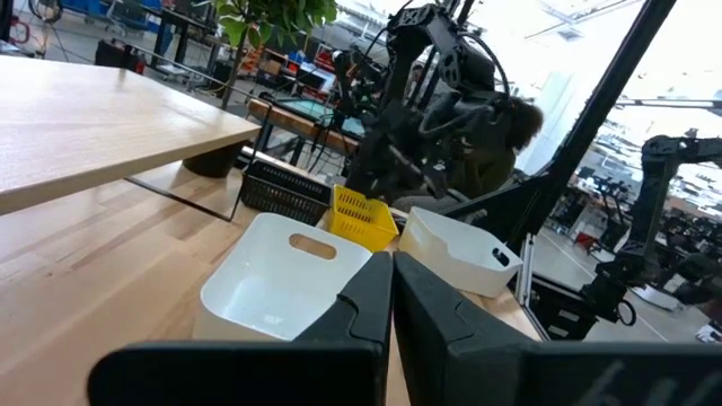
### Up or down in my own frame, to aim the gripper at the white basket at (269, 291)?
down

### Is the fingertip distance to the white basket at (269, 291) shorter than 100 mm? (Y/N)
N

